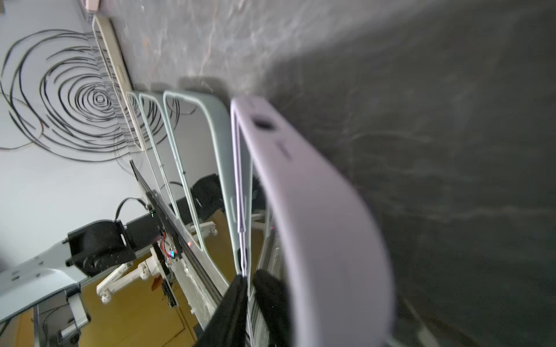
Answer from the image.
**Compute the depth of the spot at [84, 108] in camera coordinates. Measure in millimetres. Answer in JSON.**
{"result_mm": 540}

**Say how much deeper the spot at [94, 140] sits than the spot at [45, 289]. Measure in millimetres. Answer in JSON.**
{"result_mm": 223}

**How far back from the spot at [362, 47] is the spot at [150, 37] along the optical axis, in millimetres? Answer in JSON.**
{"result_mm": 96}

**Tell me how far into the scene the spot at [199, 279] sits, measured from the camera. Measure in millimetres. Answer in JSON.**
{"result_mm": 345}

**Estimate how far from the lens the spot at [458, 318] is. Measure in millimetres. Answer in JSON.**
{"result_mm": 49}

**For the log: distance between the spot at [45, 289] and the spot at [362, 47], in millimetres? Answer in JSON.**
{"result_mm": 580}

